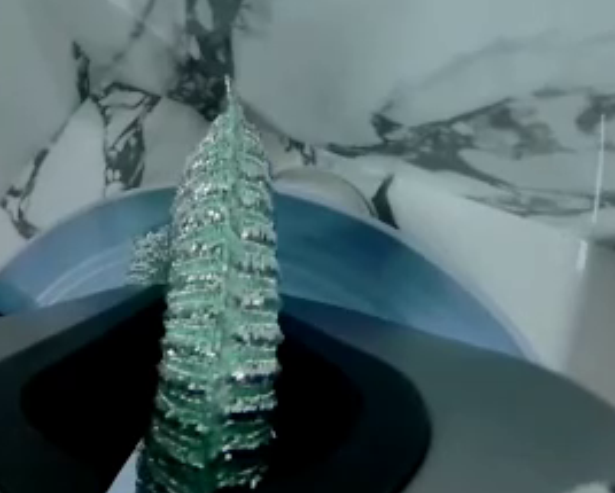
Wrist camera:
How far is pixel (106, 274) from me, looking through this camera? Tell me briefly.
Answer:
It's roughly 139 mm from the lens.
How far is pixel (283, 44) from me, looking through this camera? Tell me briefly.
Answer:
It's roughly 104 mm from the lens.
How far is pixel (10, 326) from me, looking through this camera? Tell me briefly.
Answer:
It's roughly 64 mm from the lens.
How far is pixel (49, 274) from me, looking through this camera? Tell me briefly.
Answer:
It's roughly 134 mm from the lens.
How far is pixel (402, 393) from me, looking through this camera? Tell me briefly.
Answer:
It's roughly 72 mm from the lens.
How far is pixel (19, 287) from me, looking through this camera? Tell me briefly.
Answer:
It's roughly 131 mm from the lens.
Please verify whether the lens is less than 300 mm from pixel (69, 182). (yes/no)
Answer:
Yes
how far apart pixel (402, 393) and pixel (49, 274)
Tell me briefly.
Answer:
Straight line: 146 mm.
